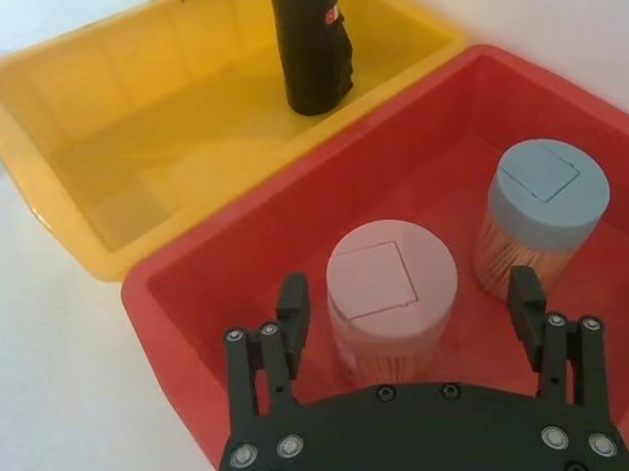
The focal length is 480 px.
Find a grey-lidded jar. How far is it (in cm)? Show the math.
Position in the image: (549, 192)
Edges: (488, 198), (580, 244)
Size in pixels = √((580 - 488)² + (244 - 198)²) = 103 px
Actual size ≈ 4.5 cm
Distance from the camera = focal length · actual size / size in pixels = 480 · 4.5 / 103 = 21.0 cm
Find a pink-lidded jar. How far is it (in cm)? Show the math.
Position in the image: (392, 277)
Edges: (329, 306), (454, 296)
Size in pixels = √((454 - 329)² + (306 - 296)²) = 125 px
Actual size ≈ 4.6 cm
Distance from the camera = focal length · actual size / size in pixels = 480 · 4.6 / 125 = 17.7 cm
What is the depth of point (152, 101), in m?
0.353
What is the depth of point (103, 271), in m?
0.194
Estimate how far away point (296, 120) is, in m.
0.348
